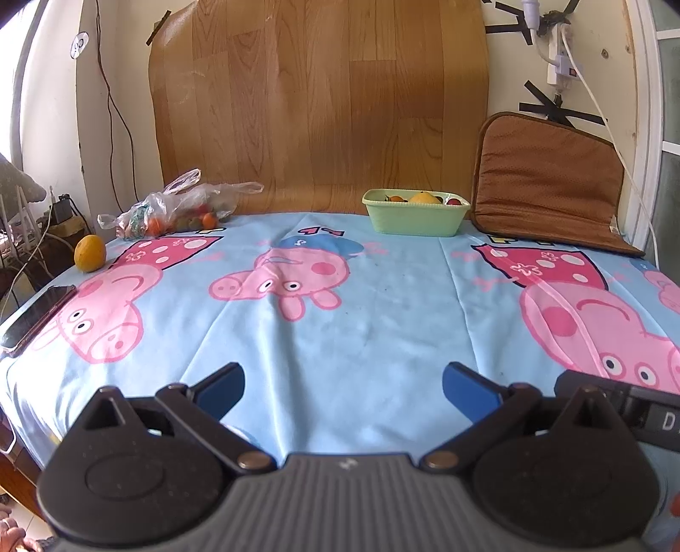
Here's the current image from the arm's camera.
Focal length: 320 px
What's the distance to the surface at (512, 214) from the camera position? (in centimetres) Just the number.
57.2
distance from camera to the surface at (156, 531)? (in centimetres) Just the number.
3.4
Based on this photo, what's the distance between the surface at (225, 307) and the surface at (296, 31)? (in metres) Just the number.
0.565
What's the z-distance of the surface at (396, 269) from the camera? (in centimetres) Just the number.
37.0
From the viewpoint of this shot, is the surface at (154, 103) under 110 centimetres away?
Yes.
